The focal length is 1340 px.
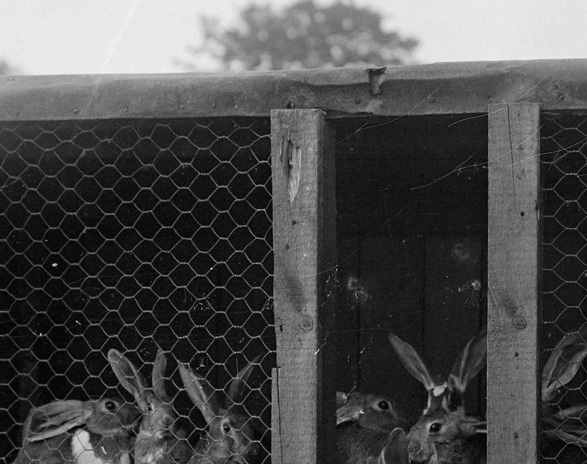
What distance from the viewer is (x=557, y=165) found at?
158 inches

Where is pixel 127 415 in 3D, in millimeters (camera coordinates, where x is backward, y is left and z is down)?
(-3947, 481, 536)

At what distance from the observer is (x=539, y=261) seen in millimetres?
3061

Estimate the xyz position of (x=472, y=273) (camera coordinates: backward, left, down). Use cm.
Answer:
(-434, -59, 14)

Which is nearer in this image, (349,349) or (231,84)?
(231,84)

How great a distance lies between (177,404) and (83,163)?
82cm

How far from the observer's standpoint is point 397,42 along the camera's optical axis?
15363mm

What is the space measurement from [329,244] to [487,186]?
985 mm

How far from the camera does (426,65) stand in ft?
10.4

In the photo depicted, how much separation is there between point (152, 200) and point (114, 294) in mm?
360

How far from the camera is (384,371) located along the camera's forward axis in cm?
442

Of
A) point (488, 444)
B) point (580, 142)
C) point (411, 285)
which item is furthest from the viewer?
point (411, 285)

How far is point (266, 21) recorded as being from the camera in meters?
16.8

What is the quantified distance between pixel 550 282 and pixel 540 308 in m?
1.22

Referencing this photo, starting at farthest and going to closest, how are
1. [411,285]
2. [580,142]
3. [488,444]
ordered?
[411,285]
[580,142]
[488,444]

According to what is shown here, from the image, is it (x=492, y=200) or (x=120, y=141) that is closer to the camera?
(x=492, y=200)

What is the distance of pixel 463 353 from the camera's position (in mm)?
3829

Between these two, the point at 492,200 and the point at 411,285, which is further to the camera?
the point at 411,285

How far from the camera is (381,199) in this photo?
433 cm

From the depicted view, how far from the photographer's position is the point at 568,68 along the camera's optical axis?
3050 mm

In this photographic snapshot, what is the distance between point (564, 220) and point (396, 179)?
55 centimetres

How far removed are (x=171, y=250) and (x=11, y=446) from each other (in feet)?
2.67

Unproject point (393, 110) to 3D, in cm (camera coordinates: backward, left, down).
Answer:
(-320, -24, -29)
